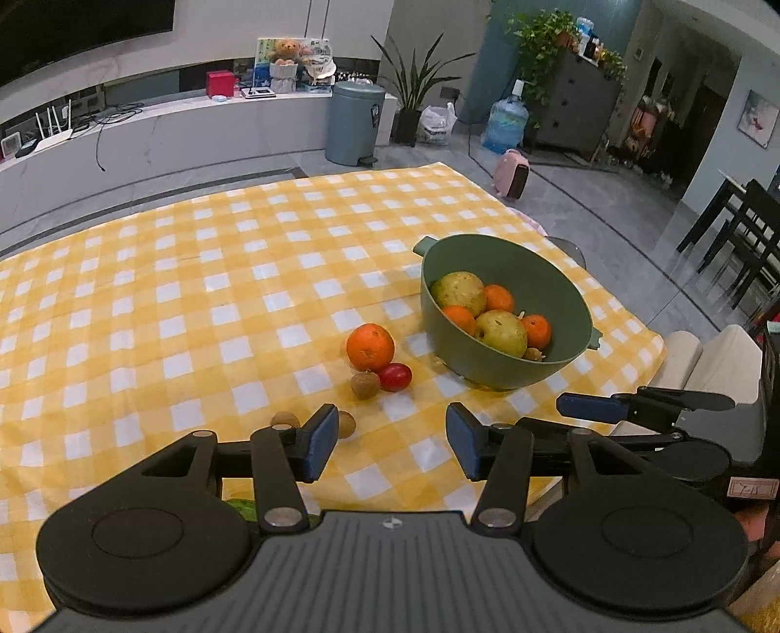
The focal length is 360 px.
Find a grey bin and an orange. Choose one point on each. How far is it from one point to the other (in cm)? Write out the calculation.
Grey bin: at (356, 104), depth ≈ 142.9 cm
Orange: at (369, 345), depth ≈ 33.6 cm
Offset in the image plane ≈ 104.0 cm
Depth offset = 142.9 - 33.6 = 109.3 cm
Total distance = sqrt(offset in the image plane^2 + depth offset^2) = sqrt(104.0^2 + 109.3^2) = 150.9 cm
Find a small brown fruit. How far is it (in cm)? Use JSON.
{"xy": [364, 383], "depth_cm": 32.3}
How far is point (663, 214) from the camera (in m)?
2.60
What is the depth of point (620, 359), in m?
0.44
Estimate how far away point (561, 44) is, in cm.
186.8
